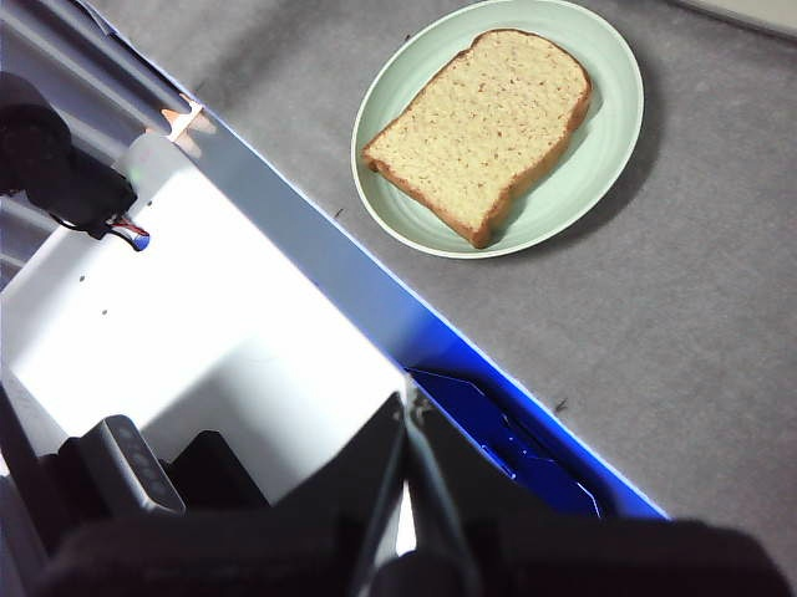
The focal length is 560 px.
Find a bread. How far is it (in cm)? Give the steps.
Pixel: (493, 118)
Opposite edges: (420, 202), (553, 44)
Span in the image = √((553 − 420)² + (202 − 44)²) = 207 px
True span ≈ 14.1 cm
Distance from the camera = focal length × true span / span in the image = 560 × 14.1 / 207 = 38.1 cm
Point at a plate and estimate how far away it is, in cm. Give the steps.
Pixel: (593, 162)
Opposite edges: (360, 195), (634, 58)
Span in the image = √((634 − 360)² + (195 − 58)²) = 306 px
True span ≈ 19.9 cm
Distance from the camera = focal length × true span / span in the image = 560 × 19.9 / 306 = 36.4 cm
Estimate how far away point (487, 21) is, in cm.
41.8
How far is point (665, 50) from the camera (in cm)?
37.4
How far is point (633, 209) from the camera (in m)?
0.350
